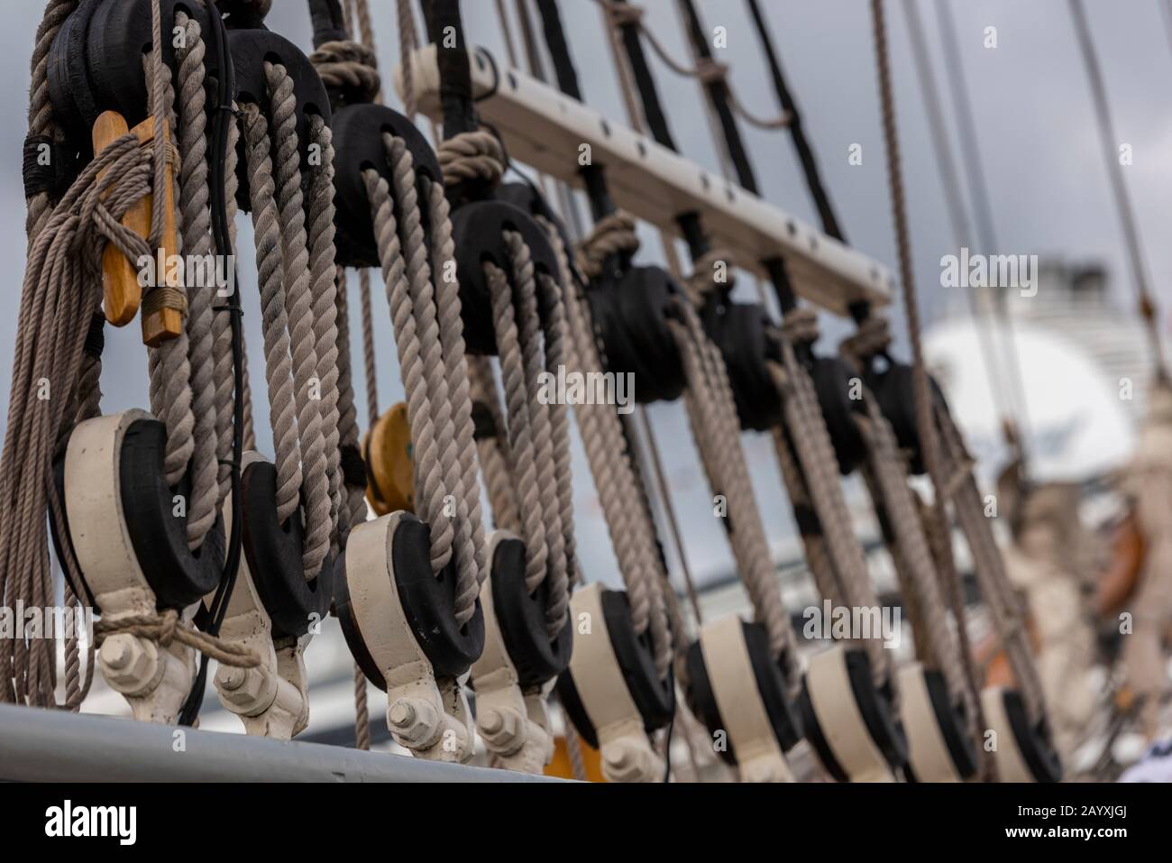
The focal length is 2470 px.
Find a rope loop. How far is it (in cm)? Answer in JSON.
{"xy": [176, 633], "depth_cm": 210.3}
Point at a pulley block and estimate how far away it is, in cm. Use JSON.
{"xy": [258, 90], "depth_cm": 244.3}
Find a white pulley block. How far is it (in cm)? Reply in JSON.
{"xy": [121, 569], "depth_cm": 210.4}
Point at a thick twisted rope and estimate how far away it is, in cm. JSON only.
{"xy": [198, 292], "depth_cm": 223.8}
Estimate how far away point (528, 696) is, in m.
2.685
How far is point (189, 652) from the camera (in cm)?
214.9
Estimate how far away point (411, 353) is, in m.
2.555
